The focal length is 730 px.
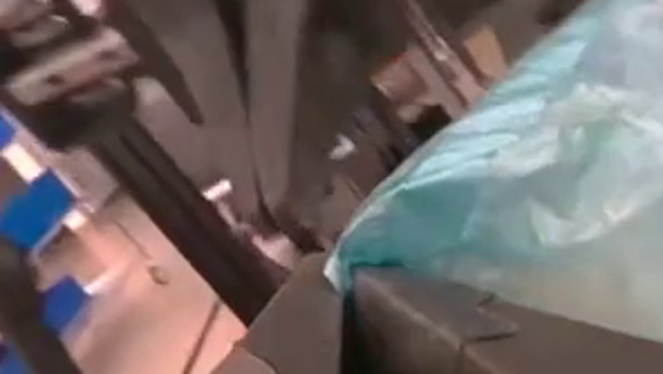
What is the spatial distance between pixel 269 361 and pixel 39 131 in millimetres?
183

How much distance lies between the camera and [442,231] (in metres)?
0.098

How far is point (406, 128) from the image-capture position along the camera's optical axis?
263.8 cm

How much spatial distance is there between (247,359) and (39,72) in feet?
0.570

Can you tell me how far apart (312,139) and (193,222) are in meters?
0.398

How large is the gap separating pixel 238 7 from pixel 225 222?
383 millimetres

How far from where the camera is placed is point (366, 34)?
191 millimetres

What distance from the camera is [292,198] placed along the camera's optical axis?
0.147 meters

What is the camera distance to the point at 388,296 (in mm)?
81

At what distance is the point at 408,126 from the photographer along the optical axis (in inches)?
105.97

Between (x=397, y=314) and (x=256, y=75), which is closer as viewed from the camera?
(x=397, y=314)

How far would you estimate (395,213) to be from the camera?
0.098 meters

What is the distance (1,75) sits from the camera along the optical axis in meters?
0.212

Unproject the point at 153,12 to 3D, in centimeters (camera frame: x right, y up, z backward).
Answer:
(-4.5, 4.3, -17.5)

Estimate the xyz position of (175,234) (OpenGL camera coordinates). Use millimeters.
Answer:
(-119, -35, -543)

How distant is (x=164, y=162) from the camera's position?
0.531 m

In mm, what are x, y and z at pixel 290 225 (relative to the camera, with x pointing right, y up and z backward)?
(-9, -8, -147)

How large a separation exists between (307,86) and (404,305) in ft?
0.300

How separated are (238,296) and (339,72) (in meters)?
0.402
